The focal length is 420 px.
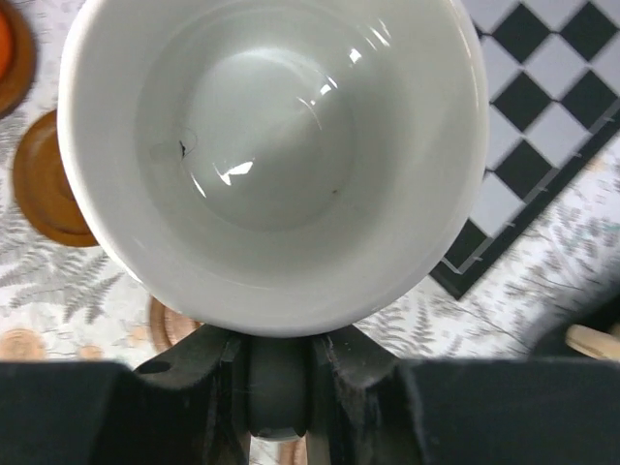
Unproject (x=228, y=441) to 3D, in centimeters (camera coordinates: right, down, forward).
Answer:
(-1.7, 4.3, 8.5)

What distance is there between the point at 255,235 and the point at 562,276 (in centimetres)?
31.2

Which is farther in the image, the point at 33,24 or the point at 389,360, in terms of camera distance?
the point at 33,24

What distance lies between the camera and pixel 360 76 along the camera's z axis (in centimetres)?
11.4

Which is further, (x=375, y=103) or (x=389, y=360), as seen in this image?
(x=375, y=103)

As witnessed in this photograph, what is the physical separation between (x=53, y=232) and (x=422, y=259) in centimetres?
31.4

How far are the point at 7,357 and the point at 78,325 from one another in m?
0.06

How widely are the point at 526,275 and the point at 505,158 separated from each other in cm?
9.6

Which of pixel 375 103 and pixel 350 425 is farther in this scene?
pixel 375 103

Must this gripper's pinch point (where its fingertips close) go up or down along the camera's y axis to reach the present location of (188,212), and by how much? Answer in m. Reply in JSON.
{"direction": "up", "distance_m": 0.025}

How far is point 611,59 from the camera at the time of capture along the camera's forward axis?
12.82 inches

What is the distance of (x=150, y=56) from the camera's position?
96 mm

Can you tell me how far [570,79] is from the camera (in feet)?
1.06

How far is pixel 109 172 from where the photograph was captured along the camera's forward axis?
0.292 ft

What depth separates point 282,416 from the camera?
9.8cm

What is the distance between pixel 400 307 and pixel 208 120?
258 mm

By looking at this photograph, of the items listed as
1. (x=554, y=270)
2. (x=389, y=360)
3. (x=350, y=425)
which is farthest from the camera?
(x=554, y=270)

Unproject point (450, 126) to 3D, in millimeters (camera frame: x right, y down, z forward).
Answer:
(31, -23, 95)

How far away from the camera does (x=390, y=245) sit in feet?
0.33

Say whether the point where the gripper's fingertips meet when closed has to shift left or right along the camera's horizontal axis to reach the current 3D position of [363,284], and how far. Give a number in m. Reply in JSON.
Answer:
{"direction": "right", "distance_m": 0.023}

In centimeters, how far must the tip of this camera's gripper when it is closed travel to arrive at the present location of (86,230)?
23.3

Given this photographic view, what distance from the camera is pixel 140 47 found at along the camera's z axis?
0.303 ft

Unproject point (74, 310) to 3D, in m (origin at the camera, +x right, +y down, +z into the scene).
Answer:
(-0.189, 0.062, 0.321)

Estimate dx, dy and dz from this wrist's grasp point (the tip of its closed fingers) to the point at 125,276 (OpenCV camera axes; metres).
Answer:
(-0.136, 0.015, 0.175)

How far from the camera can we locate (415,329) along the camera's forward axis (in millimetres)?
339

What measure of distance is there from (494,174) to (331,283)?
26.4 centimetres

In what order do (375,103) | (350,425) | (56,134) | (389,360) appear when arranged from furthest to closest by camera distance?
1. (56,134)
2. (375,103)
3. (389,360)
4. (350,425)
